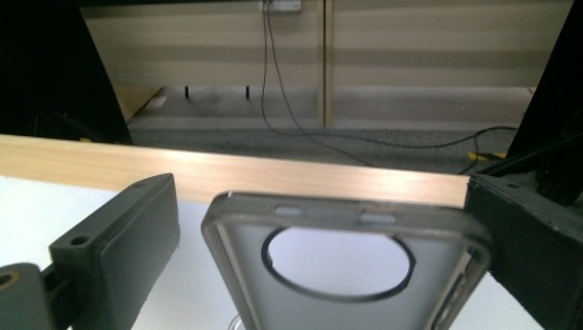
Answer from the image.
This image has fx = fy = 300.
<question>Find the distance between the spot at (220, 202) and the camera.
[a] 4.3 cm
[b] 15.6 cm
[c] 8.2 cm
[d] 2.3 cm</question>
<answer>c</answer>
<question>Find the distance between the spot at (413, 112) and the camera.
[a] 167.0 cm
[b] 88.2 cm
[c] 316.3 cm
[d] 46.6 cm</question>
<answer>a</answer>
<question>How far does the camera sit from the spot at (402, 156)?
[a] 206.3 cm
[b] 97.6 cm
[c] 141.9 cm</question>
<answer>c</answer>
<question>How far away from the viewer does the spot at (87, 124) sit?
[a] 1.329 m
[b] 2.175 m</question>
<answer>a</answer>
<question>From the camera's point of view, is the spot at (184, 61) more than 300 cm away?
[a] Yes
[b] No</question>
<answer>b</answer>
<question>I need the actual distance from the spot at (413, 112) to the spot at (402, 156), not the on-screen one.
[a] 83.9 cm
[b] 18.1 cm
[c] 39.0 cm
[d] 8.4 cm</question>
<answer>c</answer>
